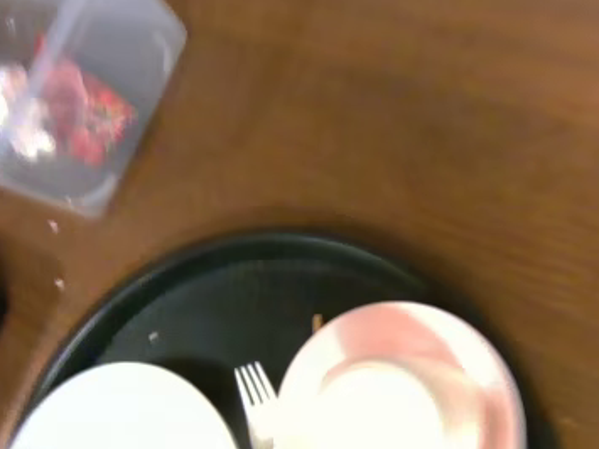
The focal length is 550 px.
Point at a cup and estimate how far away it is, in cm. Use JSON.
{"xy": [399, 405], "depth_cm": 22.4}
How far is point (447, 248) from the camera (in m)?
0.331
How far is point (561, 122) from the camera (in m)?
0.330
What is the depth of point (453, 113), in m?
0.352
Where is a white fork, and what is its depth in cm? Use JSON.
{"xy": [255, 387], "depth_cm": 33.7}
